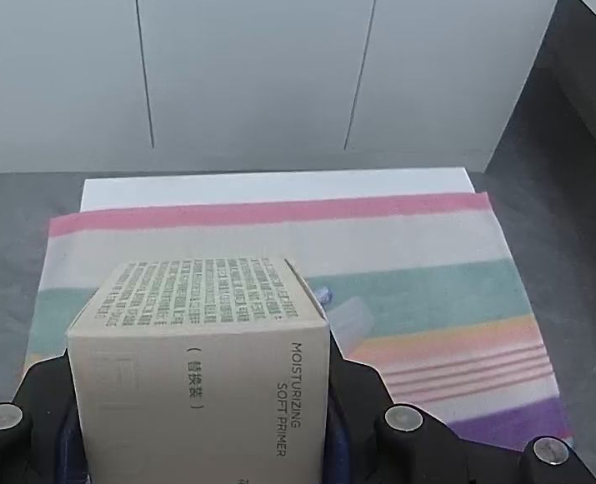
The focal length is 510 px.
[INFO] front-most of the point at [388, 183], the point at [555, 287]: point at [388, 183]
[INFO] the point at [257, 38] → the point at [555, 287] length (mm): 969
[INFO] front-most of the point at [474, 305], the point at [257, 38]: point at [474, 305]
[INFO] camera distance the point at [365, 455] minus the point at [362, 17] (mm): -892
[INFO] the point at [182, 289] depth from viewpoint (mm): 110
